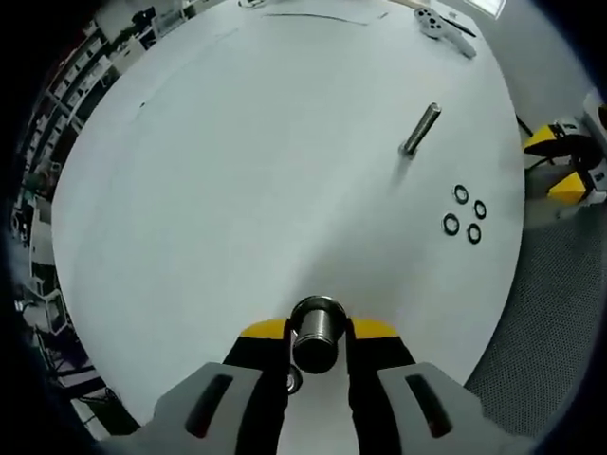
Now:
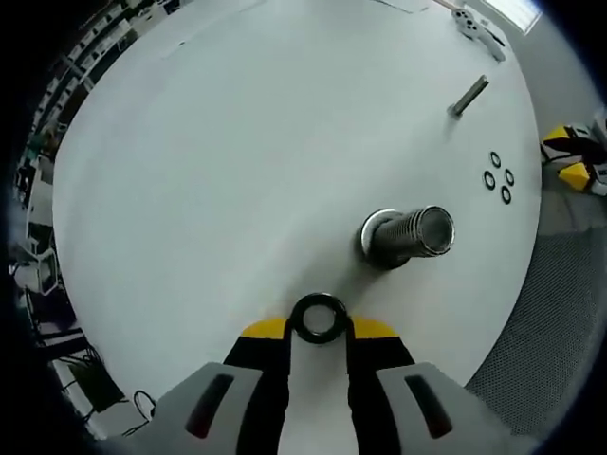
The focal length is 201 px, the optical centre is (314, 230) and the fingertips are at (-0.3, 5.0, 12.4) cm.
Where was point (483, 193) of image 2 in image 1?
[444, 240]
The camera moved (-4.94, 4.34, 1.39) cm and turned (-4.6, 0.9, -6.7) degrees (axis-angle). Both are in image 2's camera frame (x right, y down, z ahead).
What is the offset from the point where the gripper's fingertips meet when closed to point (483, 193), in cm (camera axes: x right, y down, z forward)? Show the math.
In image 1: (444, 240)
Lens distortion: too large to triangulate
Depth ≈ 13.3 cm
Right of the camera ≈ 15.4 cm
Down from the camera ≈ -3.3 cm
From the fingertips = (right, down, depth) − fingertips = (15.4, -3.3, 13.3) − (-0.3, 5.0, 12.4) = (15.7, -8.3, 0.9) cm
Between the fingers? no
